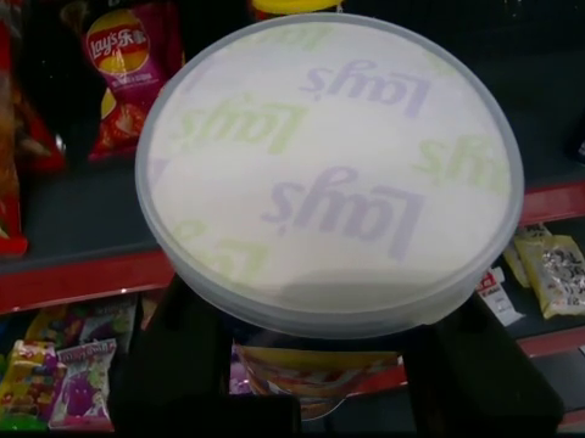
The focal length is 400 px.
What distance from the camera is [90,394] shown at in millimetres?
667

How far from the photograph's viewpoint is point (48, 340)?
748 millimetres

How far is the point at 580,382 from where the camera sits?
1.078 meters

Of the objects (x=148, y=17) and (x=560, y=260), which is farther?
(x=560, y=260)

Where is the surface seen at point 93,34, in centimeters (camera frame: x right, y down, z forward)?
(-23.4, -21.7, 46.1)

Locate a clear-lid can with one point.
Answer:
[329, 170]

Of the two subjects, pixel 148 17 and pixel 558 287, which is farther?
pixel 558 287

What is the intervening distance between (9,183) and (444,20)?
62.2 cm

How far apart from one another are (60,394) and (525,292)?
901mm

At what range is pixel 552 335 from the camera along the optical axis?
0.763 metres

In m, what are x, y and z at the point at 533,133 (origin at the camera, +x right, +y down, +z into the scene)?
(0.298, -0.106, 0.501)

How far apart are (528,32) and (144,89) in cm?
59.1

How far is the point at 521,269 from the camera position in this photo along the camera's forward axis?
0.842 meters

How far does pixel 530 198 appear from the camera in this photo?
0.424 meters

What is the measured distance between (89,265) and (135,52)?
254 millimetres

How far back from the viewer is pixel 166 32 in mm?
498

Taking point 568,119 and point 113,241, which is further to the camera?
point 568,119

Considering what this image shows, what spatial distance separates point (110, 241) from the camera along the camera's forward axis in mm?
394
